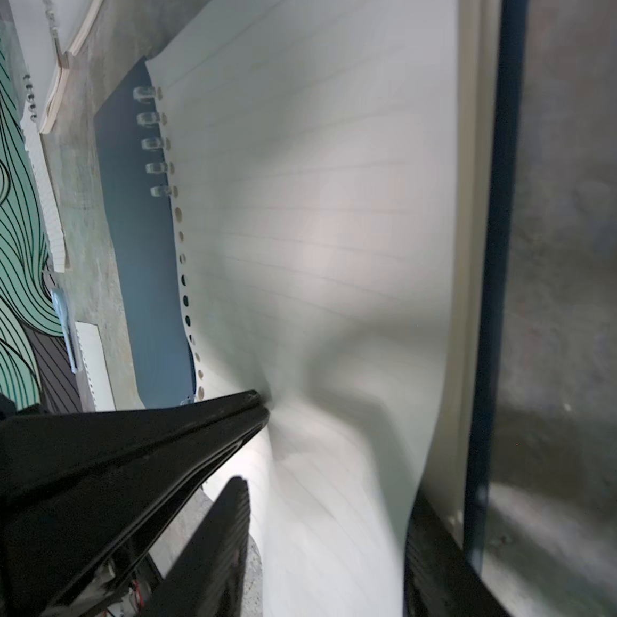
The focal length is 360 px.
What move do the gripper fingers need, in their own frame, to reach the cream spiral notebook at (x=326, y=82) (inches)?
Answer:
right by 0.1 inches, up by 3.6 inches and forward by 1.3 inches
